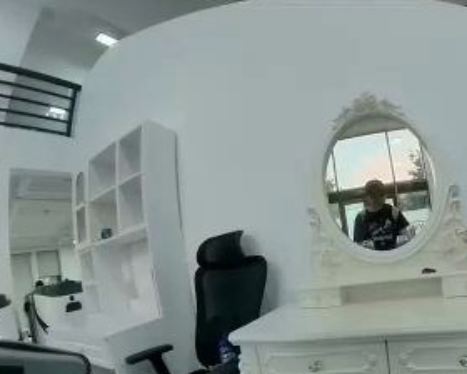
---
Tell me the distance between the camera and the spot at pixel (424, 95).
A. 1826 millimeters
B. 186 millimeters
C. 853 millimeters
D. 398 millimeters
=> C
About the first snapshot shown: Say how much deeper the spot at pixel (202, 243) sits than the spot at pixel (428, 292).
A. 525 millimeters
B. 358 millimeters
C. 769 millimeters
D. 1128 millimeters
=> C
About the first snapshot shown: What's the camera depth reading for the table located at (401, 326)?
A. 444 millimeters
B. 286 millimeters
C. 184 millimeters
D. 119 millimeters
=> A
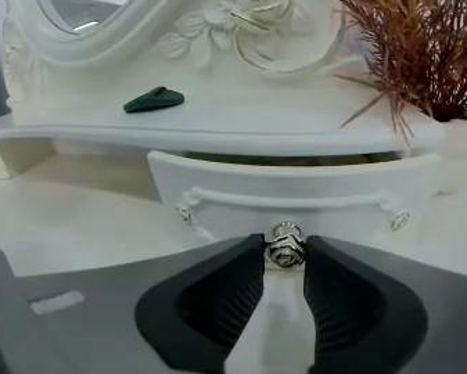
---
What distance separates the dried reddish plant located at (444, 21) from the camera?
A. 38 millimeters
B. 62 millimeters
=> B
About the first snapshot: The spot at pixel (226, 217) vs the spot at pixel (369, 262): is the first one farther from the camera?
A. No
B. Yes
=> B
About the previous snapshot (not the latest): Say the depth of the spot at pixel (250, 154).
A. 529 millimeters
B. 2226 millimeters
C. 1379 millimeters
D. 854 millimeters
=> C
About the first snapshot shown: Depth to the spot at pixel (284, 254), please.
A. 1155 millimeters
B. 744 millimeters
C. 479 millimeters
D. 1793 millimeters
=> A
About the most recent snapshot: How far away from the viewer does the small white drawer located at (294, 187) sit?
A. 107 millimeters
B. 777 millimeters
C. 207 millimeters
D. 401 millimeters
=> A
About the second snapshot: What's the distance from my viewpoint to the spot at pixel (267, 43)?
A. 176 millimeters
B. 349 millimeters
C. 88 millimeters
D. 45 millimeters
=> A
